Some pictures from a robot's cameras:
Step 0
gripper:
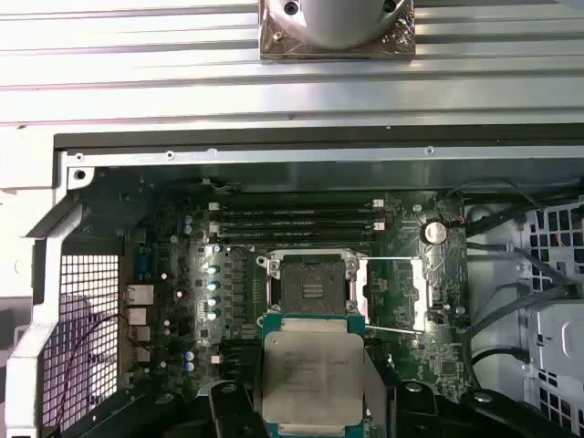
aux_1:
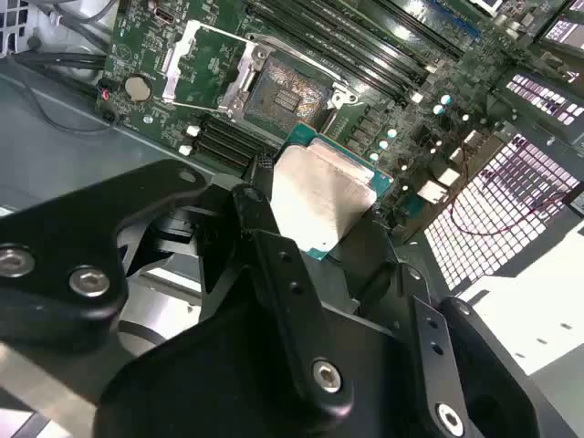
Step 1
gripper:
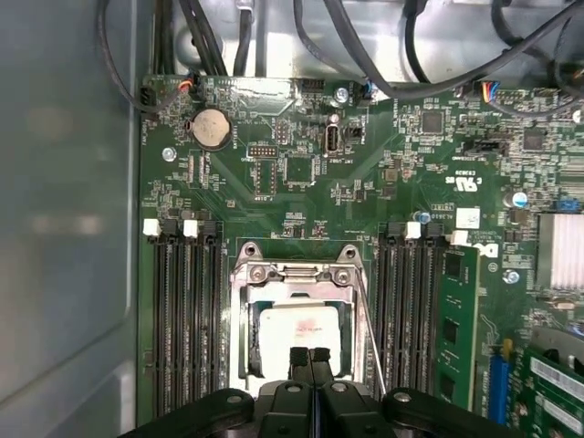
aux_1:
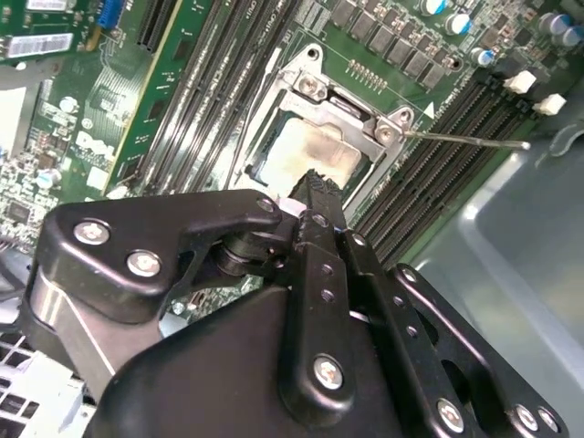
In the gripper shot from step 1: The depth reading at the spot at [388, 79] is 0.21 meters.
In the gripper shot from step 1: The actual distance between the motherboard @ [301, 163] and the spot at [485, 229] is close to 0.11 meters.
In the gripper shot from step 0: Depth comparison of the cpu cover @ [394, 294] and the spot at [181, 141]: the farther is the cpu cover @ [394, 294].
